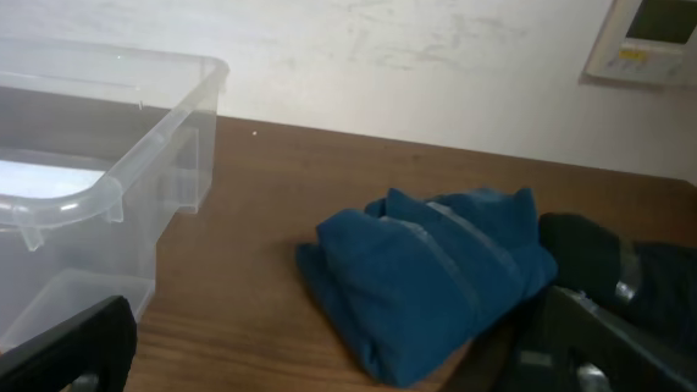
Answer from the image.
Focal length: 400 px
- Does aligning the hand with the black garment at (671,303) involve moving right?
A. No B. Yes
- B
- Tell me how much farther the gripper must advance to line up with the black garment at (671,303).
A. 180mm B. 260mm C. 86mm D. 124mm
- A
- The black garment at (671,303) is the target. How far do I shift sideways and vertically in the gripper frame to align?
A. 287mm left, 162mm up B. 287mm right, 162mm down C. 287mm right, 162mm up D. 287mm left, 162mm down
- B
